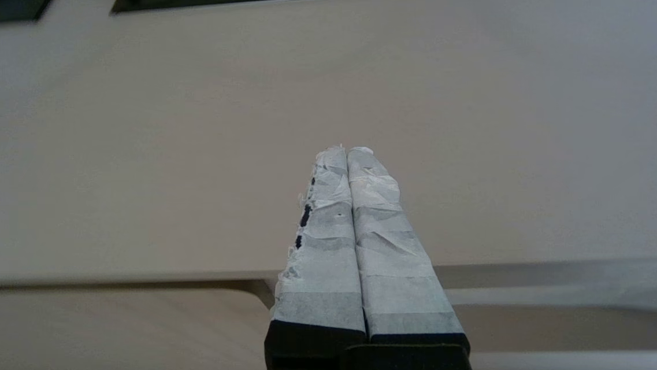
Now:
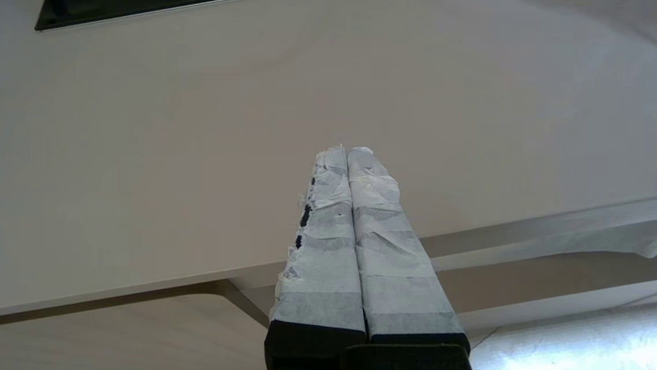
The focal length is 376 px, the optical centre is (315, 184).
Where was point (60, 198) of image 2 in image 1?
[111, 175]
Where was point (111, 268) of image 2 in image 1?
[151, 251]
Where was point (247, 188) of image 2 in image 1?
[294, 188]
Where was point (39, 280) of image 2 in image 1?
[81, 253]
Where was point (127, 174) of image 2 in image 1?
[177, 160]
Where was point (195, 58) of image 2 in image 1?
[255, 54]
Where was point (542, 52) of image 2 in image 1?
[626, 81]
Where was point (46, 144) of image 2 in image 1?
[104, 122]
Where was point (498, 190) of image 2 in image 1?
[565, 223]
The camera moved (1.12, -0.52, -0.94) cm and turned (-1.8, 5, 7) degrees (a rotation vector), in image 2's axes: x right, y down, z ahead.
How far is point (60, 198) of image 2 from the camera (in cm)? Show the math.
Match in image 1: (111, 175)
Lens distortion: small
Without the rotation = (111, 175) rotated by (1.8, -5, -7) degrees = (66, 191)
Parallax in y = 191 - 198 = -7 px, too small to triangulate
Estimated depth: about 27.7 cm
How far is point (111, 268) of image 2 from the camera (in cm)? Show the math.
Match in image 1: (151, 251)
Lens distortion: small
Without the rotation = (151, 251) rotated by (1.8, -5, -7) degrees = (121, 264)
Parallax in x = 121 - 111 = 10 px
Pixels from centre = 121 - 315 = -194 px
Depth = (focal length * move right - pixels from centre * move ahead) / parallax = (376 * 1.12 - (-194) * (-0.94)) / 10 = (421.12 - 182.36) / 10 = 238.76 / 10 = 23.9 cm
